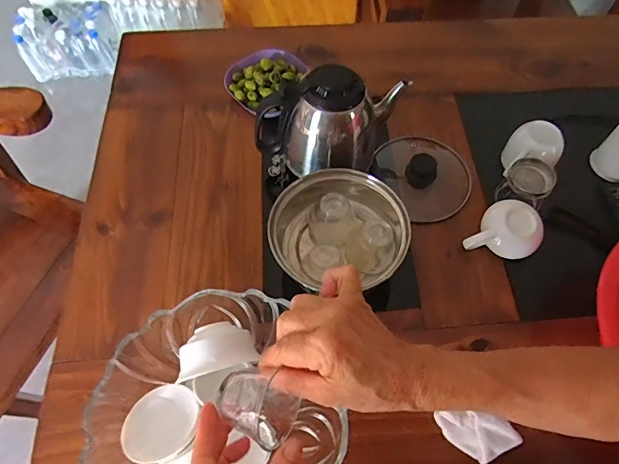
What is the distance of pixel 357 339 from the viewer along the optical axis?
0.28 m

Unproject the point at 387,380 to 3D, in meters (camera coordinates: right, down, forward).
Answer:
(0.052, 0.098, 0.281)

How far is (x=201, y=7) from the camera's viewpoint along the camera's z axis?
55.29 inches

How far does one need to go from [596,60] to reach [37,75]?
6.040ft

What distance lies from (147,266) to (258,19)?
1.36m

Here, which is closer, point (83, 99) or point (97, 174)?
point (97, 174)

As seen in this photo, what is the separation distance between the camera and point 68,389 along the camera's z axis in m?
0.51

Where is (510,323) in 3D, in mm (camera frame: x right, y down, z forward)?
(252, 115, 521)

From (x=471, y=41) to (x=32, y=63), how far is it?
161.9 centimetres

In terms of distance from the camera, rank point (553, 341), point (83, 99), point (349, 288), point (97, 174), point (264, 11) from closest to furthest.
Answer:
point (349, 288) → point (553, 341) → point (97, 174) → point (264, 11) → point (83, 99)

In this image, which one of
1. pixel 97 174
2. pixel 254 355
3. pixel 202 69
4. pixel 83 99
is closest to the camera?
pixel 254 355

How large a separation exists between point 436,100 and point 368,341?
52.6cm

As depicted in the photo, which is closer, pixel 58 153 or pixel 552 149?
pixel 552 149

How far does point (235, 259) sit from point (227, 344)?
0.563 feet

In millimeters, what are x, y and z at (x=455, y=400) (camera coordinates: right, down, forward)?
(100, 115, 288)

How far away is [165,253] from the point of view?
0.59m

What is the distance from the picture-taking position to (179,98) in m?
0.72

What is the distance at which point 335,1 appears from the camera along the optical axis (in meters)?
1.56

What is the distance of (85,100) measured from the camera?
1782 mm

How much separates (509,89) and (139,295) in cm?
67.5

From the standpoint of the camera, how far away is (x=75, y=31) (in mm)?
1611

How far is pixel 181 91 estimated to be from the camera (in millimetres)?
726

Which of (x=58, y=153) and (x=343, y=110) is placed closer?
(x=343, y=110)
